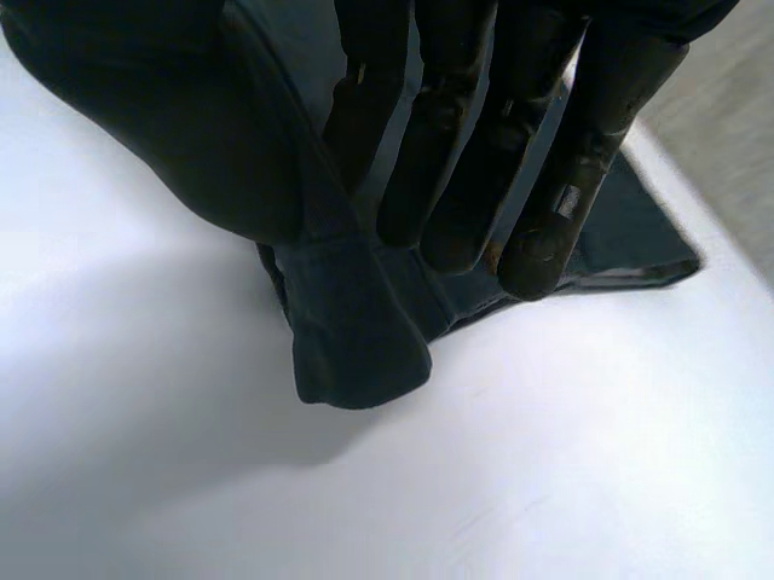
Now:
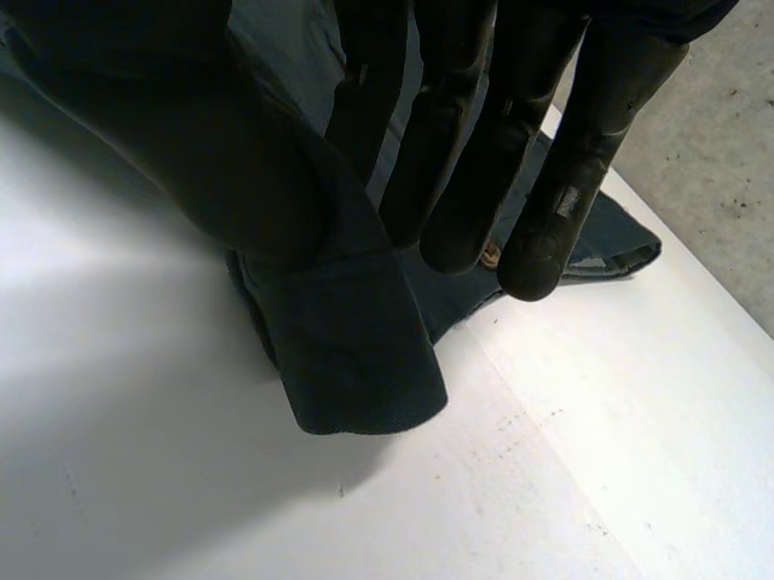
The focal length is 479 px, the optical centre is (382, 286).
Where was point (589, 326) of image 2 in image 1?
[603, 386]
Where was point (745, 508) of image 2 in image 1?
out of view
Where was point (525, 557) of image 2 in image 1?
out of view
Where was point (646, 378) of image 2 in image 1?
[663, 448]
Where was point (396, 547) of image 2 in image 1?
out of view
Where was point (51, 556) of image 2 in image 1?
out of view
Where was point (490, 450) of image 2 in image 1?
[447, 554]
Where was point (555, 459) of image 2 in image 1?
[526, 561]
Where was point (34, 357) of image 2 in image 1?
out of view
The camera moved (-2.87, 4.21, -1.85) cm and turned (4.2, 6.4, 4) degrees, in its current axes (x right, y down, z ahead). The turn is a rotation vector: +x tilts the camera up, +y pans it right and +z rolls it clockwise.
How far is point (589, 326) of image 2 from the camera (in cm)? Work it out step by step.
Match in image 1: (603, 386)
Lens distortion: small
With the camera's turn undone = (603, 386) rotated by (-4.2, -6.4, -4) degrees = (551, 404)
Parallax in y = 404 - 326 = 78 px
Pixels from centre = 404 - 286 = 118 px
Depth = (focal length * move down - pixels from centre * move ahead) / parallax = (479 * 4.21 - 118 * (-1.85)) / 78 = (2016.59 - (-218.3)) / 78 = 2234.89 / 78 = 28.7 cm
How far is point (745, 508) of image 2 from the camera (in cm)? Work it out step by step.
Match in image 1: out of view, so can't triangulate
Depth ~ 26.1 cm
